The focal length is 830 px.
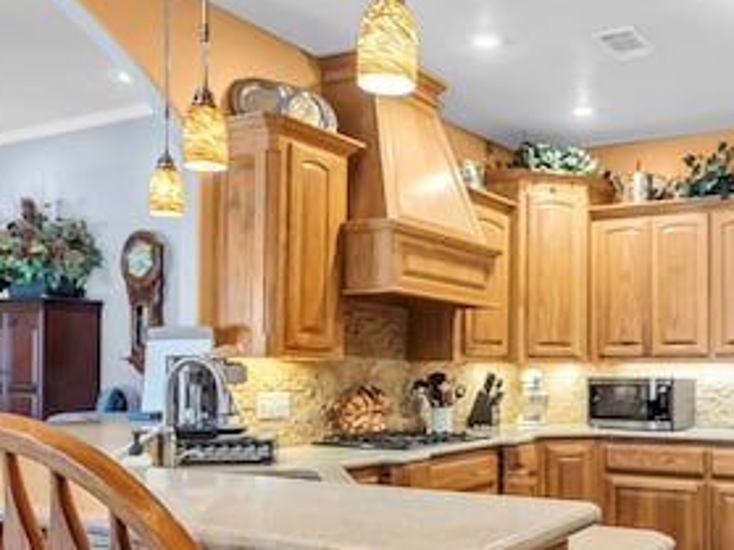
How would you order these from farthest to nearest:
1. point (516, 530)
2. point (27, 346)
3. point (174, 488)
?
point (27, 346) > point (174, 488) > point (516, 530)

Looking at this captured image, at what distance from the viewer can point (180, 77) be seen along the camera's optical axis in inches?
143

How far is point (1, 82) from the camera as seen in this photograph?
19.3 feet

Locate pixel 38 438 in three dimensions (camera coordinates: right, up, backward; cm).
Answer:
(-32, -17, -88)

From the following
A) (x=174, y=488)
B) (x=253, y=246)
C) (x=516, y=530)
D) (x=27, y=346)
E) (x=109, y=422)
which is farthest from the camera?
(x=27, y=346)

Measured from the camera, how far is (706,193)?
4808mm

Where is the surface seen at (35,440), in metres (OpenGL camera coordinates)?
(-0.32, -0.17, -0.88)

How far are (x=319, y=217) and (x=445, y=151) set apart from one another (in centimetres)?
98

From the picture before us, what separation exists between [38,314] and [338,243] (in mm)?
3250

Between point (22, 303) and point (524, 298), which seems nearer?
point (524, 298)

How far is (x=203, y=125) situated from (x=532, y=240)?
2.94m

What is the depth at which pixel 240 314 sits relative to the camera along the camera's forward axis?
363 centimetres

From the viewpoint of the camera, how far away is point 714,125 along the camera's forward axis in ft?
16.3

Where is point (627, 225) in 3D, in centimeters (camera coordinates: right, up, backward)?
(164, 32, -510)

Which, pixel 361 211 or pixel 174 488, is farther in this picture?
pixel 361 211

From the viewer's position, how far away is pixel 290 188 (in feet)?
12.0

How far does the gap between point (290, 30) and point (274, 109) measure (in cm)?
40

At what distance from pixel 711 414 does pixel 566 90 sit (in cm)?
216

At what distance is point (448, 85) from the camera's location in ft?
15.2

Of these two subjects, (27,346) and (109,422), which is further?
(27,346)

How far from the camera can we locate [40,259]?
6585 millimetres

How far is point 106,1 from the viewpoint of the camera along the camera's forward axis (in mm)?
3461

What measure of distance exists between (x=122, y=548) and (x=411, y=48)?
1.32 metres
